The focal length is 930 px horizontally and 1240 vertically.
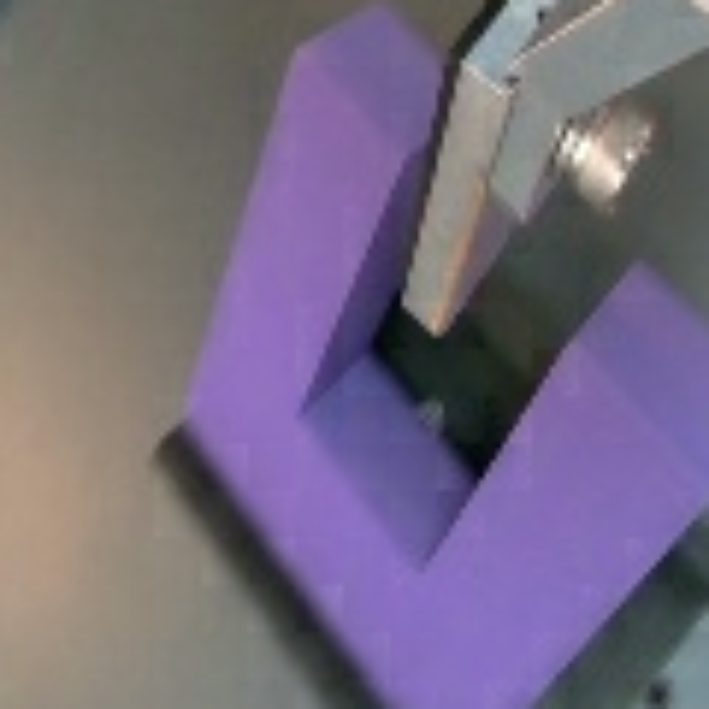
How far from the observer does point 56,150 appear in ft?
1.010

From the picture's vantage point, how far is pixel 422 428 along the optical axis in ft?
0.800

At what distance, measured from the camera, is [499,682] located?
21.6 centimetres

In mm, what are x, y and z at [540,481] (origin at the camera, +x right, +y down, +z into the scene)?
(35, 18, 191)

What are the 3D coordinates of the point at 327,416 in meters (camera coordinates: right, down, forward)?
(-0.007, 0.011, 0.233)

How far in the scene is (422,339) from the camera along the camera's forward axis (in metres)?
0.271

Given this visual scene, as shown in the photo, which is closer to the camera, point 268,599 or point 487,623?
point 487,623

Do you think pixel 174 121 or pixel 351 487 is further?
pixel 174 121

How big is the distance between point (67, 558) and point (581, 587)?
6.78 inches

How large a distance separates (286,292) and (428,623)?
66mm

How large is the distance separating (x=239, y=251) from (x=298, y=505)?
2.04 inches

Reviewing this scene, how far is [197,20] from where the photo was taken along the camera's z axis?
29.9 cm

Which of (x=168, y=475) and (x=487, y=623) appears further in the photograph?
(x=168, y=475)

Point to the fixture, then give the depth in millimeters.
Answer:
[528, 546], 198 millimeters

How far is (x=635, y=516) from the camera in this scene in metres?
0.181

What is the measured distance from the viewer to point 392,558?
22.4 centimetres

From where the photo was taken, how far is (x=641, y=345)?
183 mm

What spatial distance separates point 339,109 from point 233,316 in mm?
58
